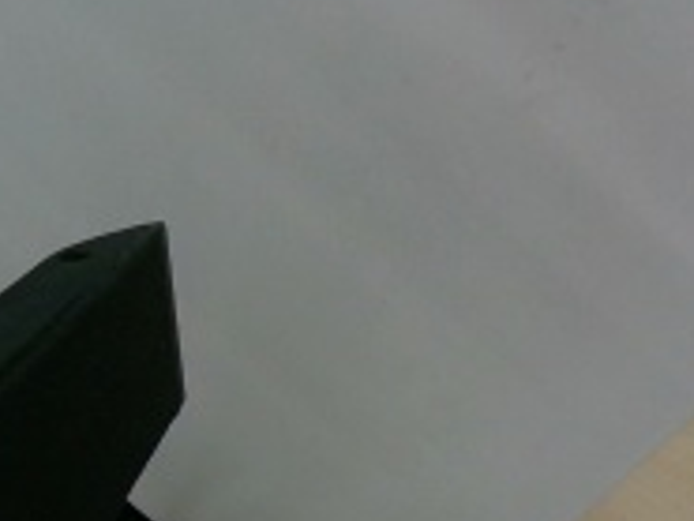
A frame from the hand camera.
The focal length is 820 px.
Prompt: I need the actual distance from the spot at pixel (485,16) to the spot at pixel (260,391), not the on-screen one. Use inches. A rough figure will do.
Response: 6in

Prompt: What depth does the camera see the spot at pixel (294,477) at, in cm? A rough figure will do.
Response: 30cm

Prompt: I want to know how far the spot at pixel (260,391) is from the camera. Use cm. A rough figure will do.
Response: 30cm

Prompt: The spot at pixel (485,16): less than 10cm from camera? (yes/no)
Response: no

